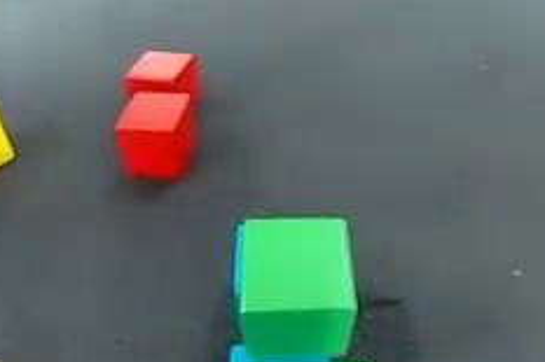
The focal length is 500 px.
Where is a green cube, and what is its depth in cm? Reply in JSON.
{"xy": [298, 295], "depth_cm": 12.5}
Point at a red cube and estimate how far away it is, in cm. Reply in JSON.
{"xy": [157, 124], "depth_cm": 21.2}
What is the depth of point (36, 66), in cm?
30.0
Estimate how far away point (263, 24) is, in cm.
33.6
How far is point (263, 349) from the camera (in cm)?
13.8
